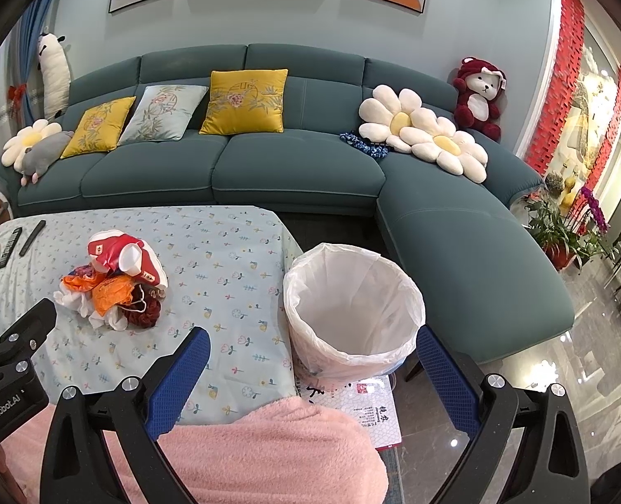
depth of the spot at x=231, y=405 - 30 centimetres.
depth reading for the spot at x=415, y=266 - 71 centimetres.
the spot at x=361, y=314 depth estimate - 59 centimetres.
the spot at x=277, y=248 vs the spot at x=486, y=183 closest - The spot at x=277, y=248.
the spot at x=351, y=236 range from camera - 131 centimetres.
distance the spot at x=351, y=236 to the spot at x=404, y=116 - 80 centimetres.
